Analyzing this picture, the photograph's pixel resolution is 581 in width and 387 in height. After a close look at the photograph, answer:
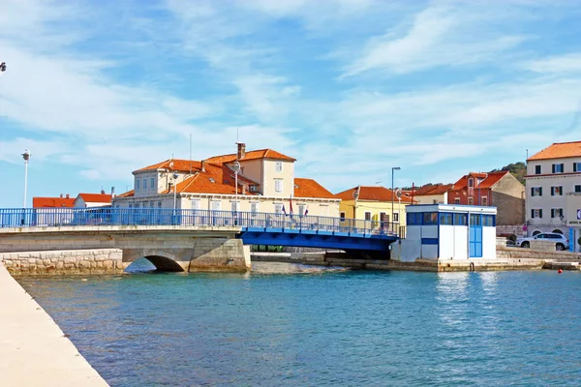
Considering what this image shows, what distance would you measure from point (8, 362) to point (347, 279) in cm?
3941

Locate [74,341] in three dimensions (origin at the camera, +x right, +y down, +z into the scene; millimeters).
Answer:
(-6922, 4723, 22281)

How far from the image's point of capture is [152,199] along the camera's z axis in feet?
243

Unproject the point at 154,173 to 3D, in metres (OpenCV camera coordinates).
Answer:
(-14.59, -2.13, 74.69)

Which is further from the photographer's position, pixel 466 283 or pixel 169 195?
pixel 169 195

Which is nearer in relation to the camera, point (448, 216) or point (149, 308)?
point (149, 308)

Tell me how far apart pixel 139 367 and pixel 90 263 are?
27345mm

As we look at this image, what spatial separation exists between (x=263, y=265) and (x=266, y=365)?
4724 centimetres

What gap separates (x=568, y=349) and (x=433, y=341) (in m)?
4.50

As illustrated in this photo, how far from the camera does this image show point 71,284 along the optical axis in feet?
126

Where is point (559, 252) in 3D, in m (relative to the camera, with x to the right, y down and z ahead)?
(26.28, 5.73, 68.12)

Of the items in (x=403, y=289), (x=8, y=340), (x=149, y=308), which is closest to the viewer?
(x=8, y=340)

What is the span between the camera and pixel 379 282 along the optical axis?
159 feet

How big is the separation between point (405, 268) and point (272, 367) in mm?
42487

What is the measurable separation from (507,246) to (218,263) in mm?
39108

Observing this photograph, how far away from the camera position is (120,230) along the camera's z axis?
4556 cm

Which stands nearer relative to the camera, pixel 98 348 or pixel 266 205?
pixel 98 348

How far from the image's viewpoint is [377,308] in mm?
33969

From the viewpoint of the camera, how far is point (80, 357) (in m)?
15.0

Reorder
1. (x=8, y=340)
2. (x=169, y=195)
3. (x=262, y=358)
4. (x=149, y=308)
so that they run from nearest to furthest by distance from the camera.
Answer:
(x=8, y=340) → (x=262, y=358) → (x=149, y=308) → (x=169, y=195)

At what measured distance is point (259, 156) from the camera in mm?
76875

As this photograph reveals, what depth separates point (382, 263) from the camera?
63156mm

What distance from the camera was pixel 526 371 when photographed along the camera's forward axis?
20266 millimetres
